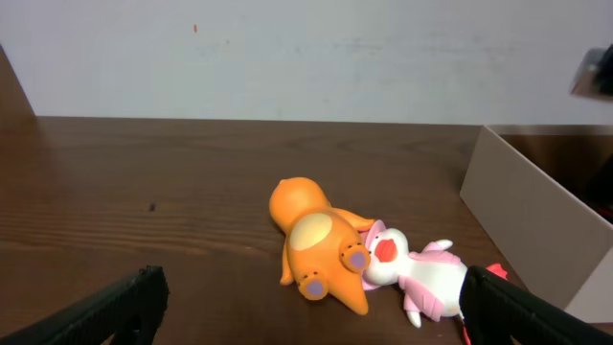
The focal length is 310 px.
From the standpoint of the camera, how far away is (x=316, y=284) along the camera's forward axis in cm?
23.8

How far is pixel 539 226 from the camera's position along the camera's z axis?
27.9cm

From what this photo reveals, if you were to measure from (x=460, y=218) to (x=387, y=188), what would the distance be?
98 mm

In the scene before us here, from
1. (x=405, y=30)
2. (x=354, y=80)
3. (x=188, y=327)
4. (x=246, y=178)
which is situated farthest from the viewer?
(x=354, y=80)

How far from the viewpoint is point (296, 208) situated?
1.001ft

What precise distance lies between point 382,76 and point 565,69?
1.074 feet

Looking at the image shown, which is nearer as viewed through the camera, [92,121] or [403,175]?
[403,175]

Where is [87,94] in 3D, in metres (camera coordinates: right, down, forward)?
(-0.427, -0.150, 0.592)

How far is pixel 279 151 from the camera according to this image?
1.666 feet

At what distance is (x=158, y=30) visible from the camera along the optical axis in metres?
0.528

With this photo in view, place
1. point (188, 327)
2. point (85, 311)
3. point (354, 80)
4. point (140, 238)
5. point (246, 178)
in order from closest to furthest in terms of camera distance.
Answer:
point (85, 311), point (188, 327), point (140, 238), point (246, 178), point (354, 80)

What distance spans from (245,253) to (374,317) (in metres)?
0.142

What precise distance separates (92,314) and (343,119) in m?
0.576

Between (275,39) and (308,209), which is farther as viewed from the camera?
(275,39)

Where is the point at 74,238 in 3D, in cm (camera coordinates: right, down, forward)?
(-25.7, 7.2, 33.6)

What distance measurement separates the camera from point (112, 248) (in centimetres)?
32.4

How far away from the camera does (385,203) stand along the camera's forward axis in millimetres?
399

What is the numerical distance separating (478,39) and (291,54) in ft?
1.056

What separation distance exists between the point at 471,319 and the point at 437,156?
454 millimetres

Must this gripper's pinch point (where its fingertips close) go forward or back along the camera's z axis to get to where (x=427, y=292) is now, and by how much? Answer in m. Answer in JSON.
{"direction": "forward", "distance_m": 0.153}

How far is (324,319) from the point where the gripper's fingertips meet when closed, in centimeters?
19.1

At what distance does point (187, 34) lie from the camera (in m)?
0.532

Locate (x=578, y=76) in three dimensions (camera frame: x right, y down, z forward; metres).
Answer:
(0.196, -0.070, 0.225)

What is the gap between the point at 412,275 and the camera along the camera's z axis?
25.9 centimetres

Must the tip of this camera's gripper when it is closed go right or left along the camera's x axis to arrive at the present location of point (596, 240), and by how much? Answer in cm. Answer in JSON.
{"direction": "right", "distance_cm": 21.6}

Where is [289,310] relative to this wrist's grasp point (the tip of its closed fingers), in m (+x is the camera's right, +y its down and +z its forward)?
(-0.016, 0.086, 0.173)
